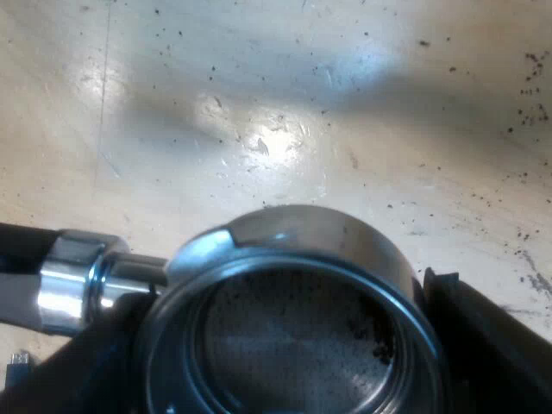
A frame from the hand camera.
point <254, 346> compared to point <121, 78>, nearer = point <254, 346>
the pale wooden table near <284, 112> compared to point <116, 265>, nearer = point <116, 265>
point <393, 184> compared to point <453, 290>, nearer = point <453, 290>
